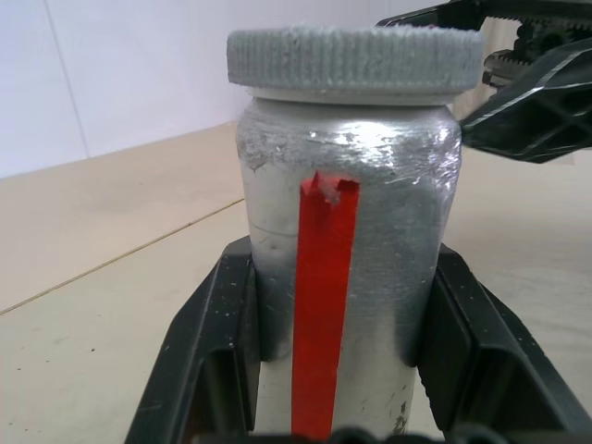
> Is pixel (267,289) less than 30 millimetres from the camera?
No
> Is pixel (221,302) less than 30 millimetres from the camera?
No
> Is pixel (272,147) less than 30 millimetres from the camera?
No
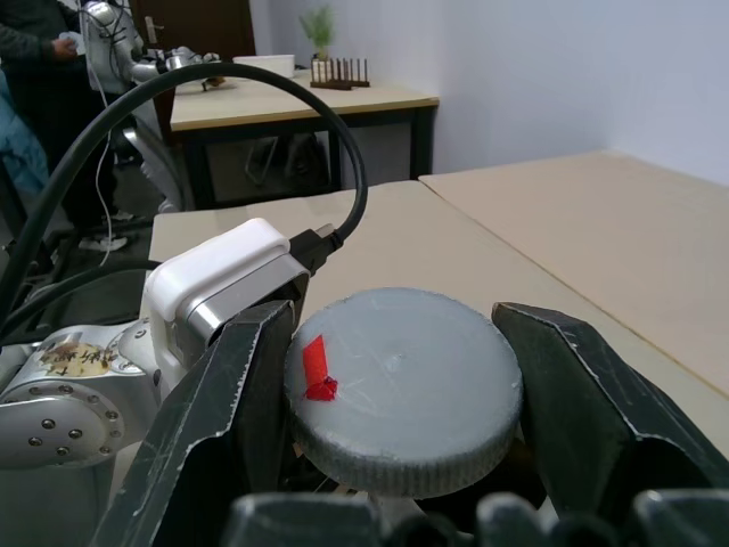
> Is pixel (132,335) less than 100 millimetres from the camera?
No
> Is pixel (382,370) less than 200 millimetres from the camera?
Yes
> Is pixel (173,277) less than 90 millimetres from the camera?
No
